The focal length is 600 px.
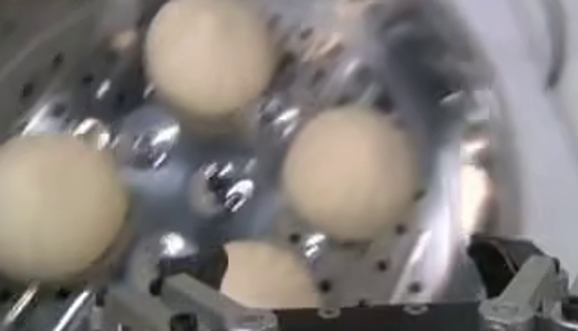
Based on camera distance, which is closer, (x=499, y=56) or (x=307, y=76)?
(x=307, y=76)

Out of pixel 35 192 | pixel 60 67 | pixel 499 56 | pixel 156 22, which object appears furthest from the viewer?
pixel 499 56

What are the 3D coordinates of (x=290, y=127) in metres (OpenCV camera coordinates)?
(0.002, -0.023, 0.361)

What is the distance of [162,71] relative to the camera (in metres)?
0.318

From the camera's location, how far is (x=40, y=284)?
0.315m

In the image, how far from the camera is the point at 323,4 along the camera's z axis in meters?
0.368

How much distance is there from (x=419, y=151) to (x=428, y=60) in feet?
0.172

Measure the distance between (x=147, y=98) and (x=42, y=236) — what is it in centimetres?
10.5

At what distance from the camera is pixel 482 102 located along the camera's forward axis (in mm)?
316

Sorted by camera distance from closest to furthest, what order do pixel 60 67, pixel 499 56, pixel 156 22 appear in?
pixel 156 22 < pixel 60 67 < pixel 499 56

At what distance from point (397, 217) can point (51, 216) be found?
17.8cm

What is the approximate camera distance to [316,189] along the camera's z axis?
311 mm

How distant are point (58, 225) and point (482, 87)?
22.8 centimetres

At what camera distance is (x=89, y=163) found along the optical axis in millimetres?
308

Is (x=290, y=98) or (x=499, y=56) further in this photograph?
(x=499, y=56)

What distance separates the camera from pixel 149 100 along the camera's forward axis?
14.12 inches

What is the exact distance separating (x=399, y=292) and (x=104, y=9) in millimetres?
245

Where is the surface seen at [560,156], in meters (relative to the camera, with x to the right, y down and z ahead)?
(0.263, -0.009, 0.564)

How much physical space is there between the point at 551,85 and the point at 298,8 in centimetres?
33.2

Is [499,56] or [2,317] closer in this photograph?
[2,317]

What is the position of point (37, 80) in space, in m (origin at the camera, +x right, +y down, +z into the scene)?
(-0.147, -0.050, 0.353)

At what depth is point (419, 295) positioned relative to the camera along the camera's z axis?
0.329 metres

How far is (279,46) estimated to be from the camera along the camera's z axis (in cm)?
38.1
